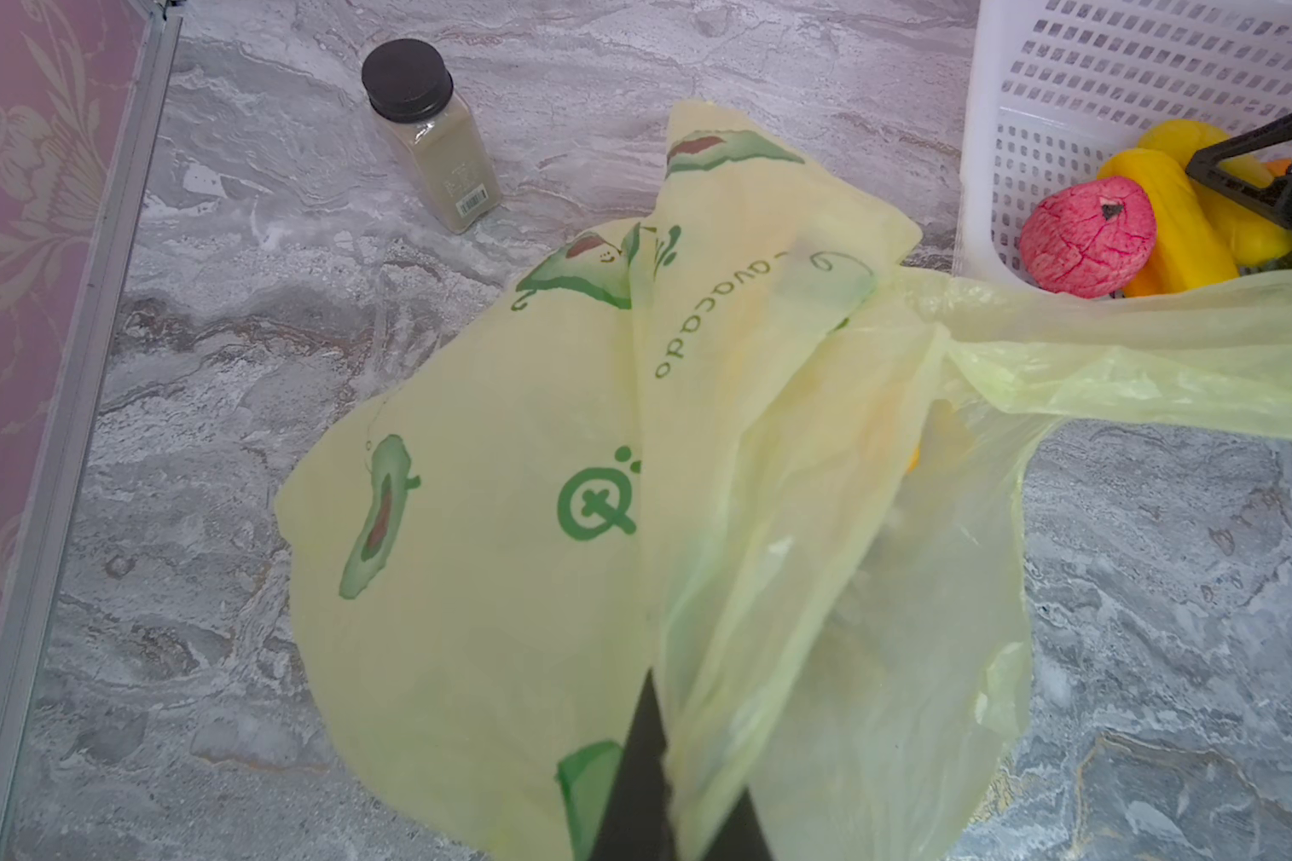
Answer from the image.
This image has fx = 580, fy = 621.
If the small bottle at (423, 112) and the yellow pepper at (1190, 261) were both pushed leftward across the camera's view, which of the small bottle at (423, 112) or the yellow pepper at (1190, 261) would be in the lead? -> The small bottle.
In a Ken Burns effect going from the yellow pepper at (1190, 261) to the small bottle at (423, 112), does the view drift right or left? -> Left.
